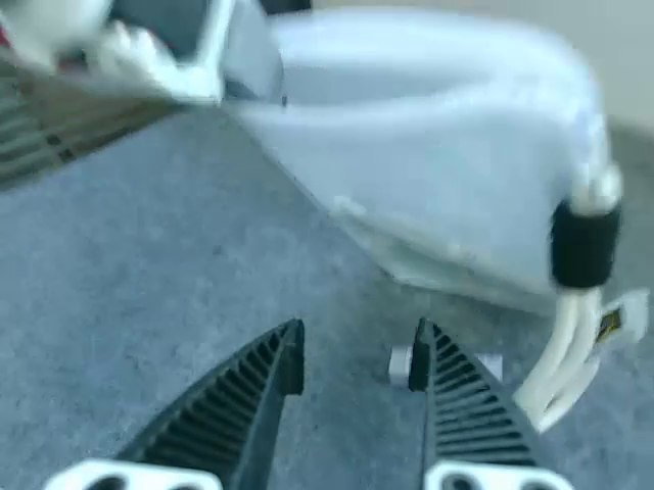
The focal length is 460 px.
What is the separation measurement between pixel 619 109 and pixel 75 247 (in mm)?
500

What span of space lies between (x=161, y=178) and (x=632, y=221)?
413 millimetres

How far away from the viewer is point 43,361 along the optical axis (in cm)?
31.3

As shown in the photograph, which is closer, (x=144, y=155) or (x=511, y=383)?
(x=511, y=383)

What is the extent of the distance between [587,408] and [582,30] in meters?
0.33

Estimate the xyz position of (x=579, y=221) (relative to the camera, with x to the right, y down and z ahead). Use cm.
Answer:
(6.9, -0.7, 13.3)

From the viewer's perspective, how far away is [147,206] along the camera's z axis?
433 mm

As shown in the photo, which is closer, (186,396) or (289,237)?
(186,396)

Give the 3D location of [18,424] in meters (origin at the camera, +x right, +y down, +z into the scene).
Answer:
(-0.196, 0.109, 0.280)

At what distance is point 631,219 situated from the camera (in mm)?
326

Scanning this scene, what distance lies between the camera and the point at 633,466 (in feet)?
0.69

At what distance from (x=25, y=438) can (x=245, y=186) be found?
25.4 cm

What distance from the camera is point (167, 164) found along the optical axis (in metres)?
0.48

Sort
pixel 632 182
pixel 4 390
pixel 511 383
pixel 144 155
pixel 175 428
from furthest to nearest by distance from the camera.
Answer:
pixel 144 155 > pixel 632 182 > pixel 4 390 > pixel 511 383 > pixel 175 428

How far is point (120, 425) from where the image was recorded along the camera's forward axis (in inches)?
10.60

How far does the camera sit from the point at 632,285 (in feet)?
0.94

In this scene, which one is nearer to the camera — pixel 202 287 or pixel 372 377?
pixel 372 377

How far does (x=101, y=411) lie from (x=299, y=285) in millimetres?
144

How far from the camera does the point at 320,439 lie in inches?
9.66

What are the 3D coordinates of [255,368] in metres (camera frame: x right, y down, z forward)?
(-0.020, 0.029, 0.110)

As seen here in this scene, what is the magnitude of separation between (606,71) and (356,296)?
0.31 m

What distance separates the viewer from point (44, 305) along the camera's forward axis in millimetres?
355

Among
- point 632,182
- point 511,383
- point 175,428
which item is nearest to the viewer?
point 175,428
